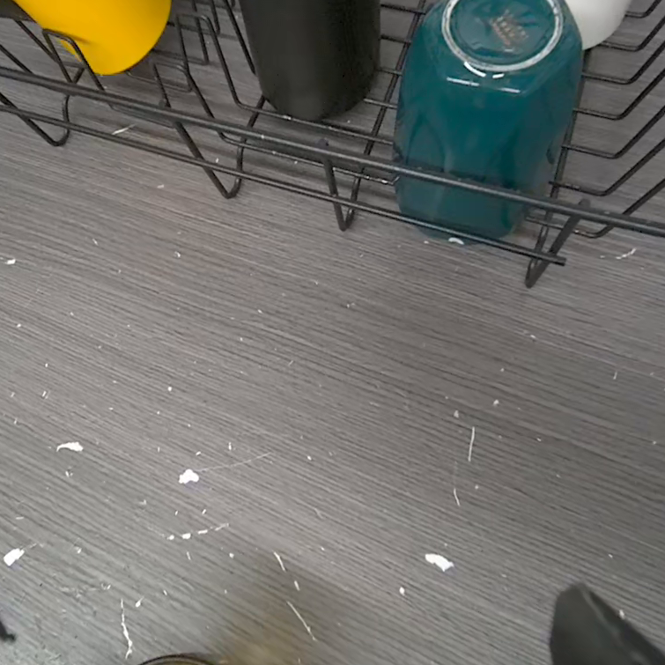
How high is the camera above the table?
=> It's 329 millimeters up.
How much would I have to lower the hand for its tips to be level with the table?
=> The drop is 224 millimeters.
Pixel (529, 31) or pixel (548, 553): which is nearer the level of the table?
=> It's pixel (548, 553).
